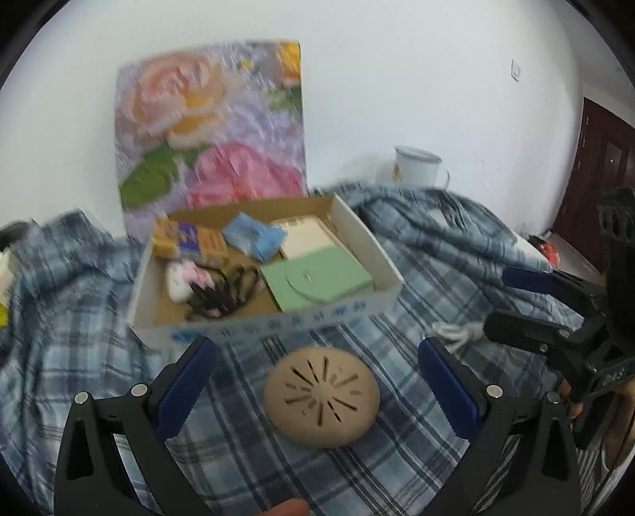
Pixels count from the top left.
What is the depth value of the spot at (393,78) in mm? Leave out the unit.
419
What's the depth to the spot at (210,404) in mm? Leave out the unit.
149
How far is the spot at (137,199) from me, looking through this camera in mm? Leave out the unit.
276
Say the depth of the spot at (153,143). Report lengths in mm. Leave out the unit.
257
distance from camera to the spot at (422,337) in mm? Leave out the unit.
206
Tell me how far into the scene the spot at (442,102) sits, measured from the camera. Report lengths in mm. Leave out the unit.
501
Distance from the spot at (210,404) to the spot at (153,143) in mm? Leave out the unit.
338
